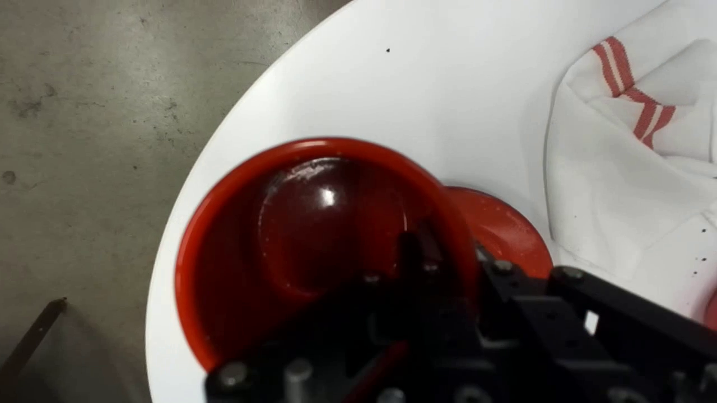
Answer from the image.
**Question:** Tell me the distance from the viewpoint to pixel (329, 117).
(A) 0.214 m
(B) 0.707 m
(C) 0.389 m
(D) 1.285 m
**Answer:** C

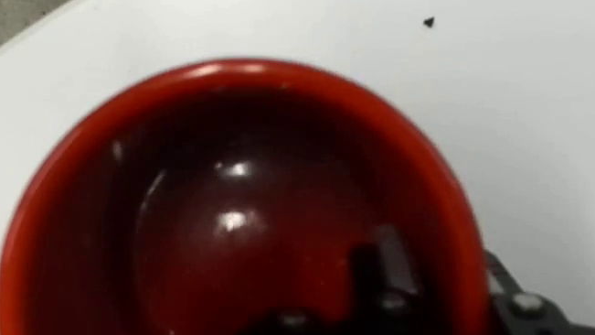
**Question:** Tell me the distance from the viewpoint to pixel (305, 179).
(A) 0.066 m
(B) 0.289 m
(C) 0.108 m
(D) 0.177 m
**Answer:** D

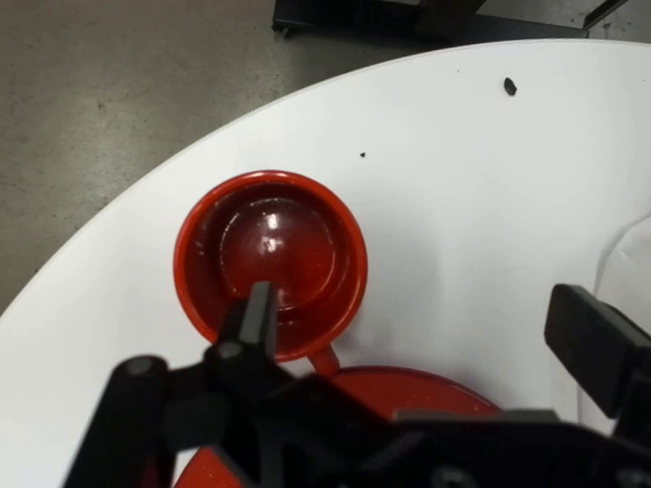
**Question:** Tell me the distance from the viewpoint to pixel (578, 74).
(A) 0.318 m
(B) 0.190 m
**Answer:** A

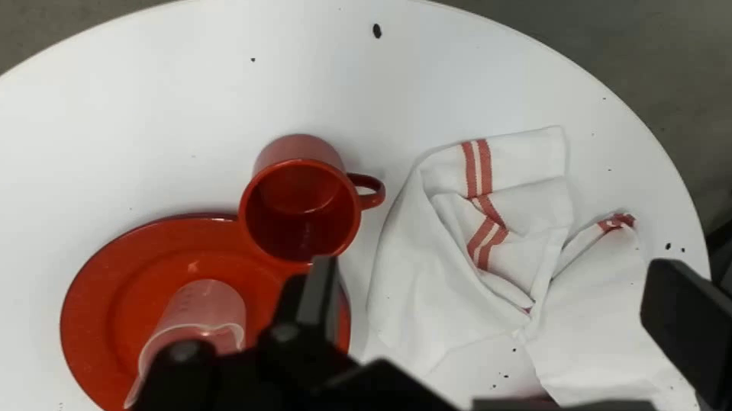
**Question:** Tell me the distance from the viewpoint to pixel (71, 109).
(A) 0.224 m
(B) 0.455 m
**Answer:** B

